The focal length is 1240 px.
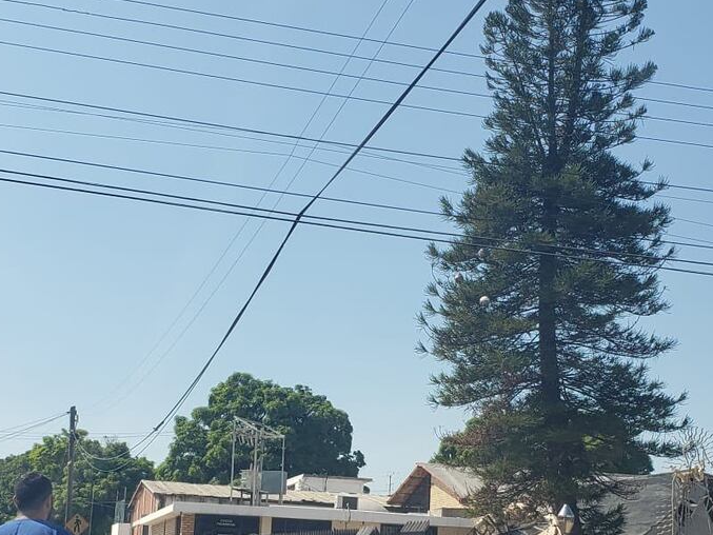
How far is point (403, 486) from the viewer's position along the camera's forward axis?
56237 mm

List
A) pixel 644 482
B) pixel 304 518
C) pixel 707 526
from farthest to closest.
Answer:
pixel 304 518, pixel 644 482, pixel 707 526

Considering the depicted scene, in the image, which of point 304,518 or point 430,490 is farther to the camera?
point 430,490

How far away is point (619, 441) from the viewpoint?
30928 millimetres

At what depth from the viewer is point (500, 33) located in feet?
112

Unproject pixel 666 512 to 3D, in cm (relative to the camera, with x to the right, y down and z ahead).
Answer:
(868, 685, 3403)

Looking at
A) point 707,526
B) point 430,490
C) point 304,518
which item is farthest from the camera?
point 430,490

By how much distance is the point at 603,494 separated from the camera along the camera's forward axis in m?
31.6

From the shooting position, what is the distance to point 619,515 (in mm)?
31610

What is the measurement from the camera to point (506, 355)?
103 feet

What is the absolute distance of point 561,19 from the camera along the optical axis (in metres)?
33.7

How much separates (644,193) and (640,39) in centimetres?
440

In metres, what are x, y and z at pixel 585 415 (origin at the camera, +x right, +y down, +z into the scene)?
(5.84, 3.77, 31.24)

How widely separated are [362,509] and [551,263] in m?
23.4

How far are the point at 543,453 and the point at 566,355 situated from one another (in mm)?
2647

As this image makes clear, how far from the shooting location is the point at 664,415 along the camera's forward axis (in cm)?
3203

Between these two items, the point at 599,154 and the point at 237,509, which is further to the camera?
the point at 237,509

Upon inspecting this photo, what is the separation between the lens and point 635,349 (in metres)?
31.7

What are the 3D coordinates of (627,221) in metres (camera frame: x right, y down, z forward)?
(6.97, -1.17, 31.80)

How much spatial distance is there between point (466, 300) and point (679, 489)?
23.7ft

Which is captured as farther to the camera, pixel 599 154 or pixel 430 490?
pixel 430 490

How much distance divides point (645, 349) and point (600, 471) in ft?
11.0

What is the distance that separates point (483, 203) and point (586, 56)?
16.6 feet
